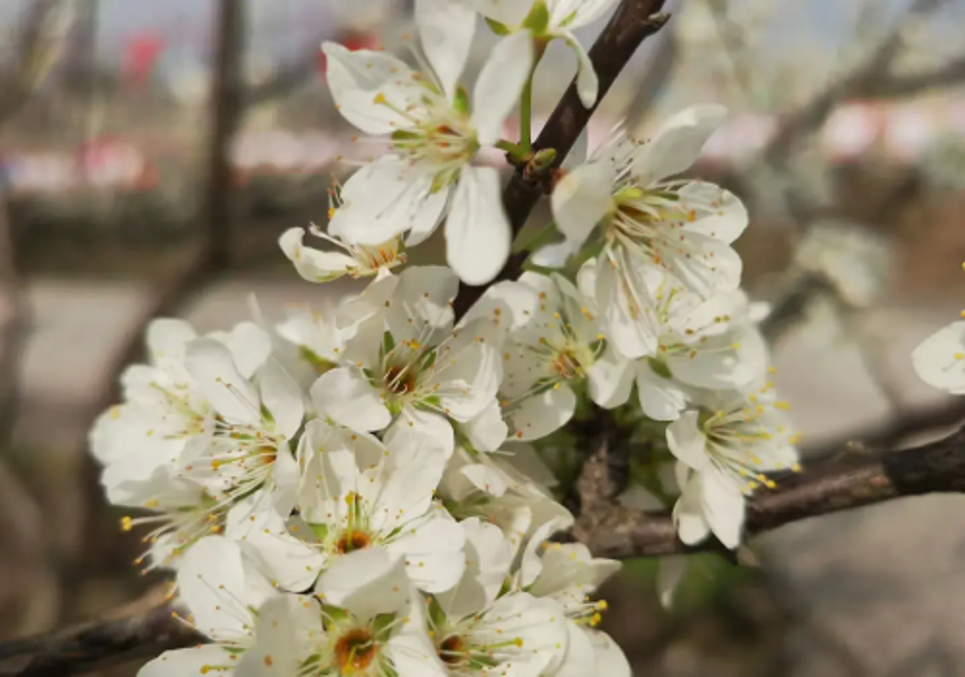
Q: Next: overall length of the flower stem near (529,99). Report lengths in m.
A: 0.010 meters.
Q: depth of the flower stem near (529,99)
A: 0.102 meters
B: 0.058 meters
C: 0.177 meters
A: A
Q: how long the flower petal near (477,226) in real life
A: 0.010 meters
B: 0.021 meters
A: A
